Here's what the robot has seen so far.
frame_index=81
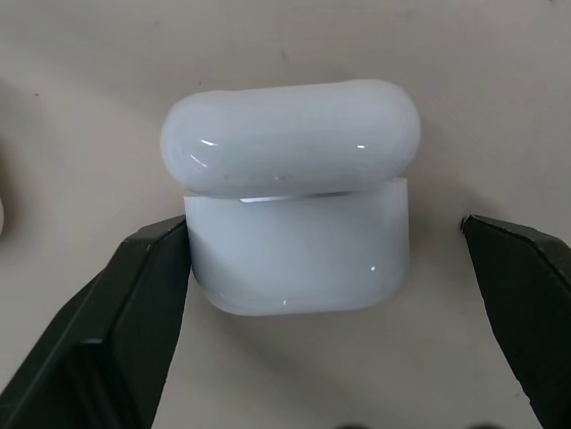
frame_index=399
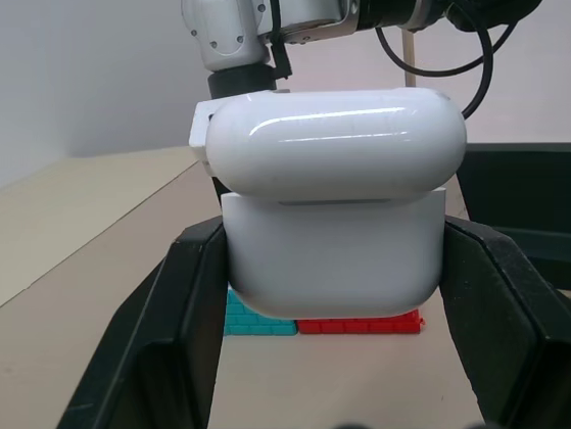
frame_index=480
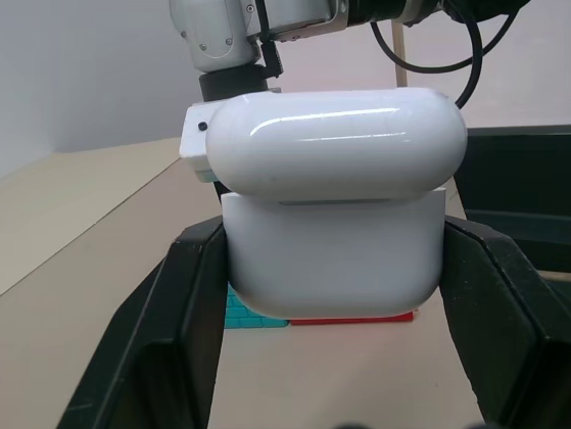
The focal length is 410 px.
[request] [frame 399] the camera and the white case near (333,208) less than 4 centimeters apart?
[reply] No
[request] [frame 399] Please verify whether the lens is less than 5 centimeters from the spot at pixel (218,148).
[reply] No
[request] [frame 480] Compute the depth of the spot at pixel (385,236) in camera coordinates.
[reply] About 8.3 centimeters
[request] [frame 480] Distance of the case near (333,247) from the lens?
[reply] About 8.5 centimeters
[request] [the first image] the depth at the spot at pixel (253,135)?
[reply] About 6.8 centimeters
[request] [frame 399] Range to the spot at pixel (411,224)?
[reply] About 8.3 centimeters
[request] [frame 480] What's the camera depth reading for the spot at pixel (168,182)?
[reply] About 52.7 centimeters
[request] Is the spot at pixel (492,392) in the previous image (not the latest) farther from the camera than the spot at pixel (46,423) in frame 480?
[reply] No
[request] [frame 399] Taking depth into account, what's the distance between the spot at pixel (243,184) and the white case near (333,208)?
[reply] About 2.1 centimeters
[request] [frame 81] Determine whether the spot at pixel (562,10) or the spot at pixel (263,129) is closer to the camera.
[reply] The spot at pixel (263,129)
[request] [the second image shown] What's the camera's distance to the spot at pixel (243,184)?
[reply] About 7.5 centimeters
